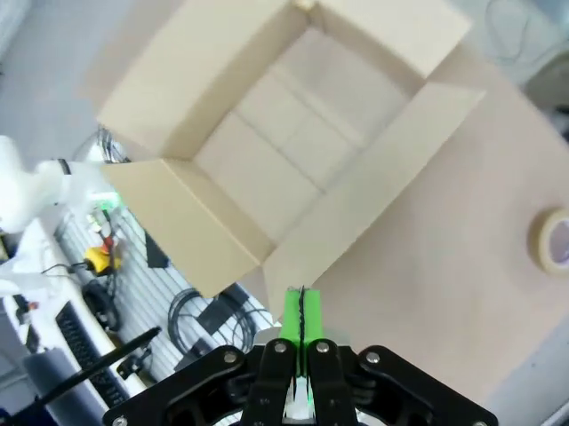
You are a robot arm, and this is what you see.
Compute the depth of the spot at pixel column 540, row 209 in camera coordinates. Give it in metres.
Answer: The spot at pixel column 540, row 209 sits about 0.418 m away.
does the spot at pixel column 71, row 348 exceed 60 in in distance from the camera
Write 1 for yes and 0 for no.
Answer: 0
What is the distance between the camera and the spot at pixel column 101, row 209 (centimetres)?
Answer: It's about 77.9 cm away.
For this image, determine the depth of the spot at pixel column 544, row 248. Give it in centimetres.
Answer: Around 38.2 cm.
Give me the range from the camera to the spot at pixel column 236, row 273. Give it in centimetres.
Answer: The depth is 41.1 cm.
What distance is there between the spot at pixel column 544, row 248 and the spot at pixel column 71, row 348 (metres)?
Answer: Around 1.260 m.
